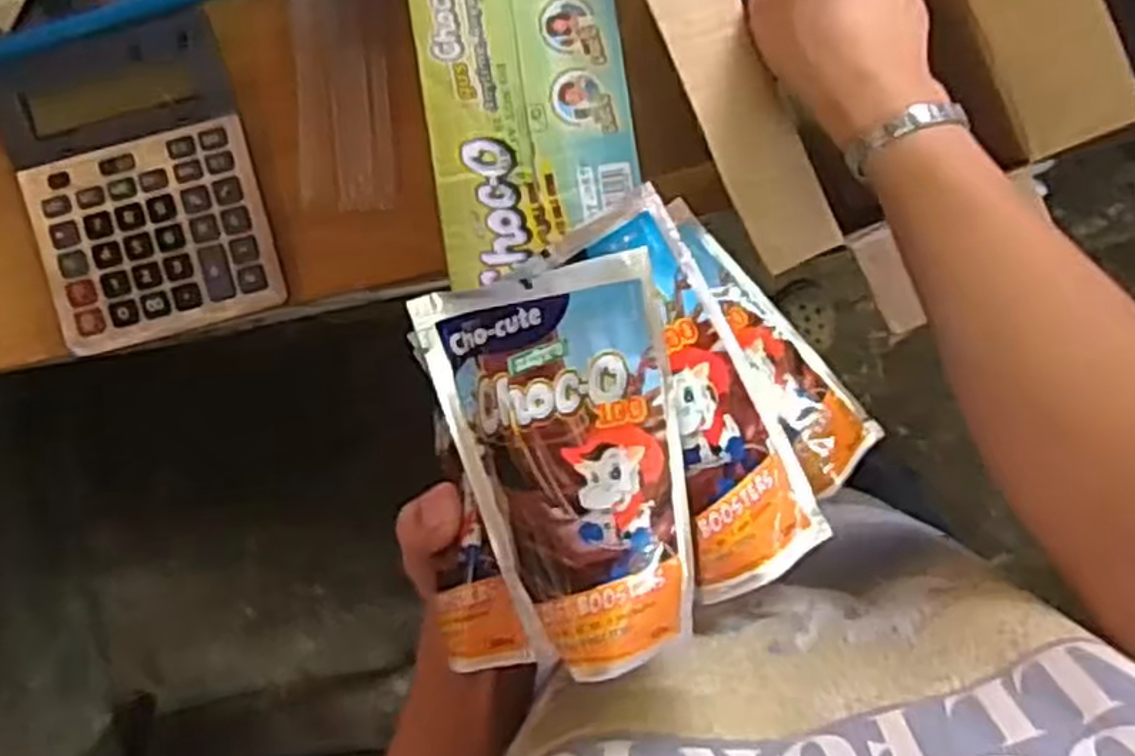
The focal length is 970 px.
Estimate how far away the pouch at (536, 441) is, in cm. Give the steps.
Endpoints: (527, 282), (610, 679)
Physical size: about 13.5 cm
Size in the image = sqrt((610 - 527)^2 + (679 - 282)^2) = 406 px
Depth = focal length * physical size / size in the image = 970 * 13.5 / 406 = 32.3 cm
